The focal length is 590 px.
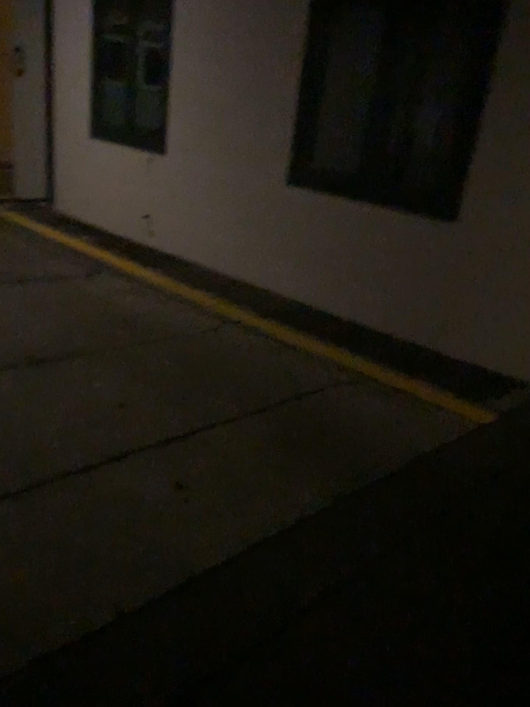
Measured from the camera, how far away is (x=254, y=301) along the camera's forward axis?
487cm

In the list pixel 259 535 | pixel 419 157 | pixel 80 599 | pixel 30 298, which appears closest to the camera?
pixel 80 599

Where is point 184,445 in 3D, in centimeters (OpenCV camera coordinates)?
(-35, 44, 261)

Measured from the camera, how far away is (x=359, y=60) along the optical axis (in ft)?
13.6

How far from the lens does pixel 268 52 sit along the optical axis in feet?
15.3

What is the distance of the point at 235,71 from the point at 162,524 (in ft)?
13.2

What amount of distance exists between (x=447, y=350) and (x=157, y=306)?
2.17m

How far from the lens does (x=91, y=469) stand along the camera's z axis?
92.4 inches

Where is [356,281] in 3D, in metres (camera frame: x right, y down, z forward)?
(0.69, -0.48, 4.45)

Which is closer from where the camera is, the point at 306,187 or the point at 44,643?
the point at 44,643

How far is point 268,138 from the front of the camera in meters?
4.76

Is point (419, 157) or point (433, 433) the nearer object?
point (433, 433)

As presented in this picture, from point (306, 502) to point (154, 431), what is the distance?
822mm

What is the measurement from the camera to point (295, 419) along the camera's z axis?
9.70 ft

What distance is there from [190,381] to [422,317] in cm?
176

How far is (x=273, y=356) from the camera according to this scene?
12.5ft

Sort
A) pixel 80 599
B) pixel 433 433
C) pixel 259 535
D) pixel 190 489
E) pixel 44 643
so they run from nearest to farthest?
1. pixel 44 643
2. pixel 80 599
3. pixel 259 535
4. pixel 190 489
5. pixel 433 433

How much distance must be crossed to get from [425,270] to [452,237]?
30 centimetres

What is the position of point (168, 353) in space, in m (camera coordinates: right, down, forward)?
(-0.60, 0.05, 3.68)

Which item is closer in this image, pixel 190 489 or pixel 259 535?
pixel 259 535

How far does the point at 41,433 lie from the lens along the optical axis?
2.60m

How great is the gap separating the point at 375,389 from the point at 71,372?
172 cm

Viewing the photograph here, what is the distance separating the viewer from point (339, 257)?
4.51m
